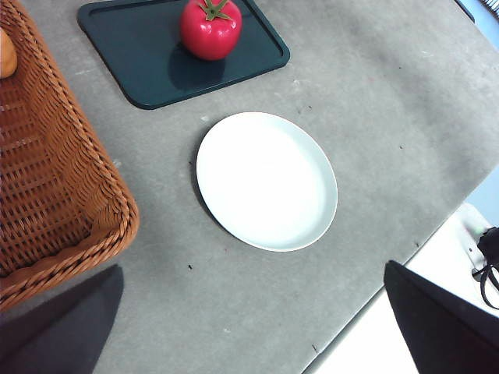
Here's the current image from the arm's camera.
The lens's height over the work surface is 36.8cm.
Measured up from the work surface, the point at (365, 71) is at 0.0cm.
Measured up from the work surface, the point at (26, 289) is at 6.0cm.
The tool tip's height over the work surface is 25.3cm.
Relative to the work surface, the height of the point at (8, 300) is 5.9cm.
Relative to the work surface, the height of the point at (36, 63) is 5.7cm.
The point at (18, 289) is 6.0cm above the work surface.
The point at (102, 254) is 6.2cm above the work surface.
